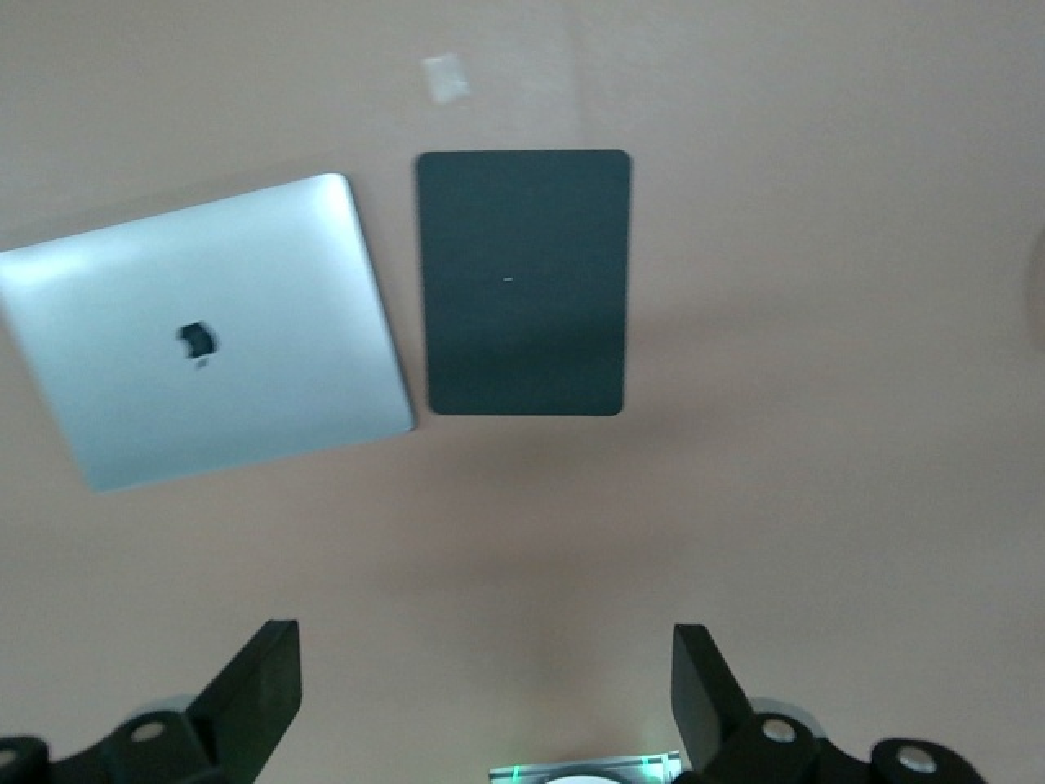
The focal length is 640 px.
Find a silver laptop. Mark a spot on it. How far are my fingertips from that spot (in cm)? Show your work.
Where the fingertips would meet: at (487, 638), depth ≈ 16.4 cm
Silver laptop: at (213, 335), depth ≈ 50.5 cm
Forward = object depth - fingertip depth = 50.5 - 16.4 = 34.1 cm
Right of the fingertips ≈ -24.2 cm
Down from the fingertips ≈ -11.3 cm
Straight-line distance = √(forward² + right² + down²) = √(34.1² + (-24.2)² + (-11.3)²) = 43.3 cm
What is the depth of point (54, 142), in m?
0.476
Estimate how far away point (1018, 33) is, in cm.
42.7
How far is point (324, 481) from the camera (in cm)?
55.3
